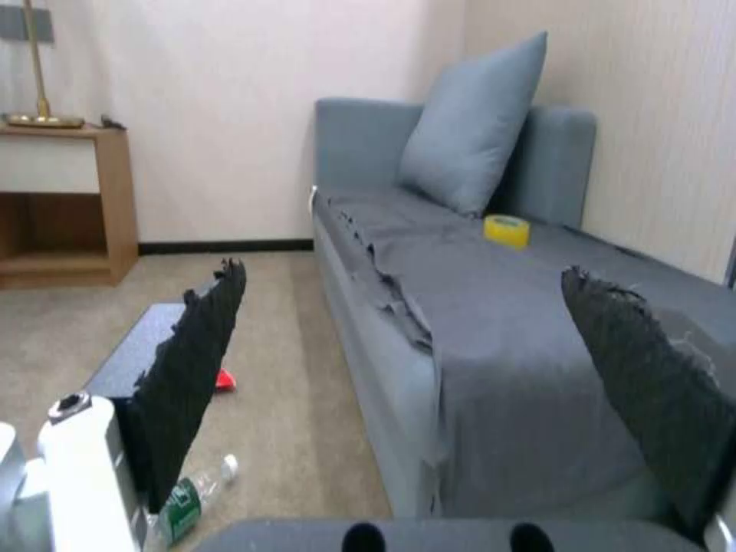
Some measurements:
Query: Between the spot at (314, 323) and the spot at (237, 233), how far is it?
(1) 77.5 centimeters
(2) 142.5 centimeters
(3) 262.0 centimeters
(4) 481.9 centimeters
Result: 1
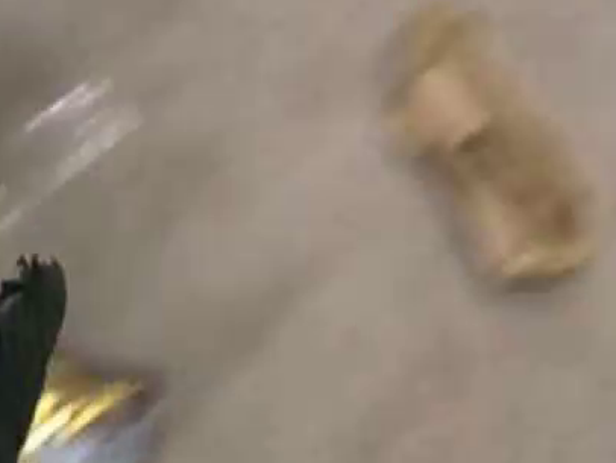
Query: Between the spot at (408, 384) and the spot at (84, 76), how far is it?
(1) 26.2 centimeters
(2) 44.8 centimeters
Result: 1
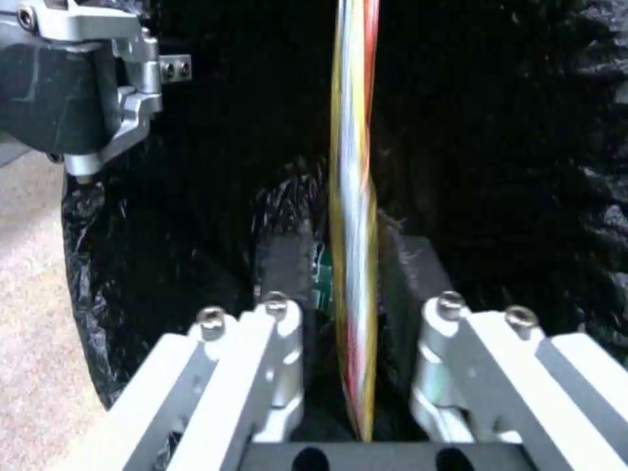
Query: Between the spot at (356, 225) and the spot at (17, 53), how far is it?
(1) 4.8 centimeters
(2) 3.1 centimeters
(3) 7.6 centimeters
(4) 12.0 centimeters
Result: 4
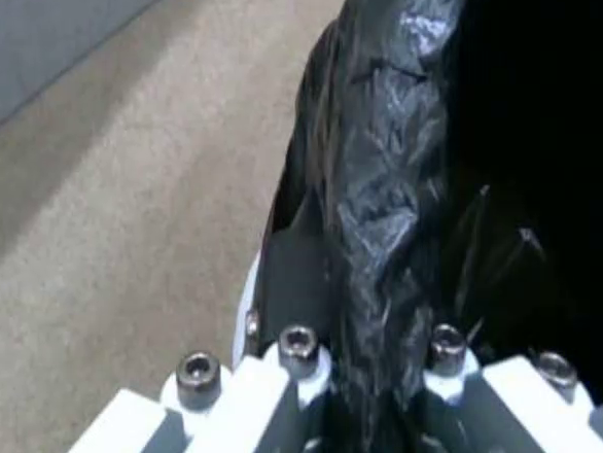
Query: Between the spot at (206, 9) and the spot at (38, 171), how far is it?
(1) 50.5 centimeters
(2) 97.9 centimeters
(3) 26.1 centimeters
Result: 3
